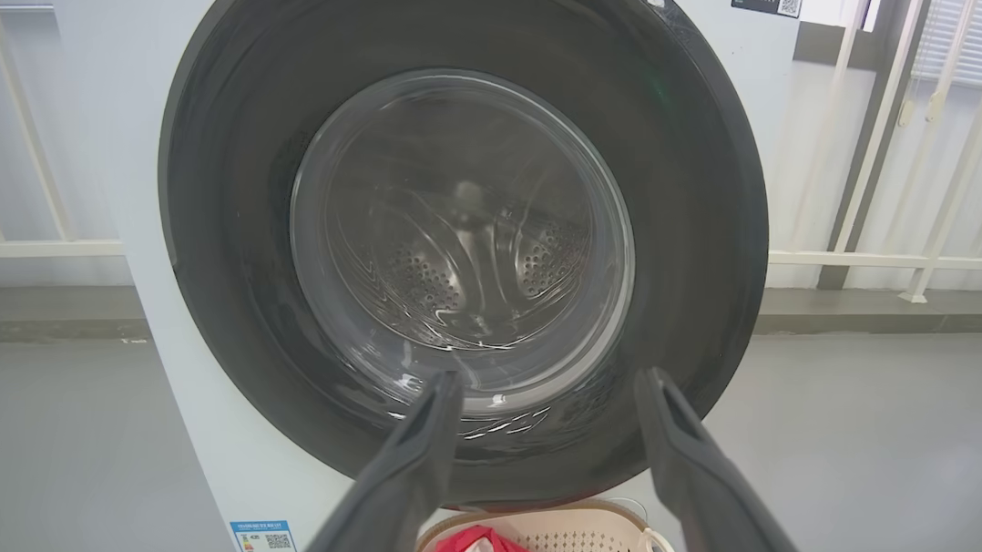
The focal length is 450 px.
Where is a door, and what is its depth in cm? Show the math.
Position in the image: (695, 220)
Opposite edges: (168, 250), (767, 250)
Apparent span = 767 - 168 = 599 px
Physical span ~ 46.8 cm
Distance from the camera = focal length * physical span / apparent span = 450 * 46.8 / 599 = 35.2 cm
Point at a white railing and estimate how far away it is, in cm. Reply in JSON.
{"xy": [923, 260], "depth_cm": 148.6}
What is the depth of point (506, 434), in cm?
44.0
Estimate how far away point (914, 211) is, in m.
1.440
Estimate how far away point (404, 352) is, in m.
0.472
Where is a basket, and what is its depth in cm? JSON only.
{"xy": [640, 548], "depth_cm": 52.9}
